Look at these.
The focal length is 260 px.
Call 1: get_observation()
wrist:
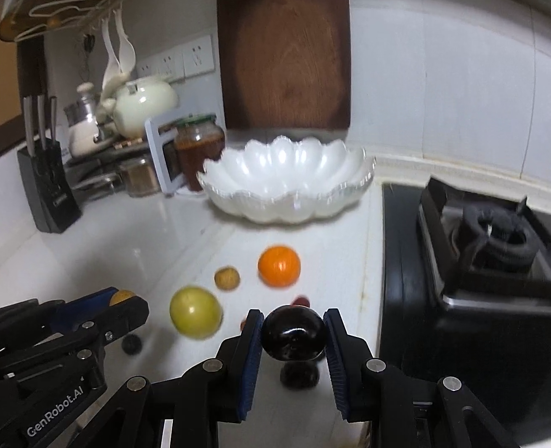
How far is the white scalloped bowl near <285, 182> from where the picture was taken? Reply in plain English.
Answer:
About 19.3 in.
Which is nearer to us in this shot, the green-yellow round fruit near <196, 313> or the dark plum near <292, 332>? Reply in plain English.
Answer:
The nearer one is the dark plum.
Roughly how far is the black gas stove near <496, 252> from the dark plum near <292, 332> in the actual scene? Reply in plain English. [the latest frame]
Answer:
10.0 in
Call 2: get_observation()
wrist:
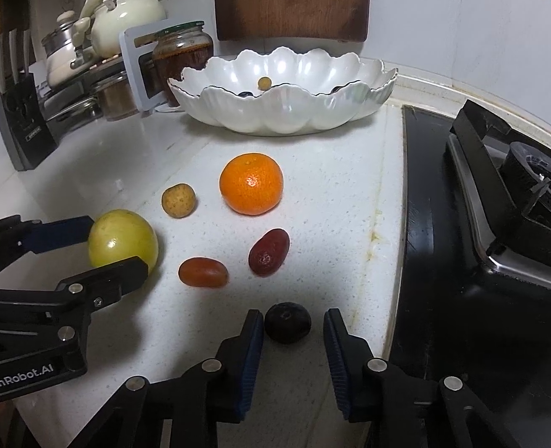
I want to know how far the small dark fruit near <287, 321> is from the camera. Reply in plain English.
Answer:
The depth is 4.6 in.
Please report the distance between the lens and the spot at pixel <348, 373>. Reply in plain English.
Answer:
That's 2.8 in.
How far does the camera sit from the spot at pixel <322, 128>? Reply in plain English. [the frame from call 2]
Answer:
Close to 9.7 in.
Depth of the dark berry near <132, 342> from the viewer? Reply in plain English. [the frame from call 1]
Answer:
Looks like 8.0 in.
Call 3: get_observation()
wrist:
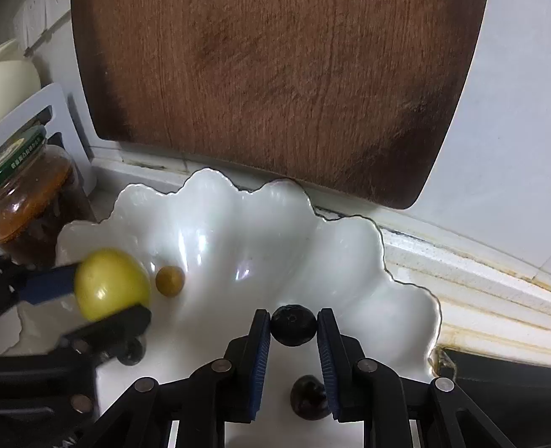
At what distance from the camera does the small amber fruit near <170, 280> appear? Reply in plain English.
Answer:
Approximately 7.2 in.
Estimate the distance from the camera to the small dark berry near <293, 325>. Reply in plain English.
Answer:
Roughly 4.5 in from the viewpoint.
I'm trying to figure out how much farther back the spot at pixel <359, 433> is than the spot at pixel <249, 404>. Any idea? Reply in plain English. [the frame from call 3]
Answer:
By about 1.9 in.
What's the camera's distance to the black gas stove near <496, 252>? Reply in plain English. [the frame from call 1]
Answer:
I'd estimate 8.1 in.
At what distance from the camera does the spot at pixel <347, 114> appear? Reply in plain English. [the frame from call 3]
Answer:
Maybe 4.3 in.
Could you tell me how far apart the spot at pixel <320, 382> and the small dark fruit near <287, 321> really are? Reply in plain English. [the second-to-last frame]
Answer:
About 1.3 in.
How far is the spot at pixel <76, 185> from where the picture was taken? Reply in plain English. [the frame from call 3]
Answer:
Around 6.9 in.
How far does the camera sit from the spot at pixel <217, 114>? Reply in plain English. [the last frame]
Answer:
That's 5.4 in.
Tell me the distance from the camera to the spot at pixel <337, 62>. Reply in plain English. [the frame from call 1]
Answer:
Around 15.8 in.
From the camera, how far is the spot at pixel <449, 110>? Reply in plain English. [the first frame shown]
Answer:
It's about 15.4 in away.
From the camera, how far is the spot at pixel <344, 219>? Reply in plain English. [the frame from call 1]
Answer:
Looks like 14.6 in.
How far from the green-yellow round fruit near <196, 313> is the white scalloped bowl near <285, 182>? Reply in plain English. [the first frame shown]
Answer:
roughly 13.2 in
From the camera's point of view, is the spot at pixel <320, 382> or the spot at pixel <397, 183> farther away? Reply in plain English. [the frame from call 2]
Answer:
I'd go with the spot at pixel <397, 183>.
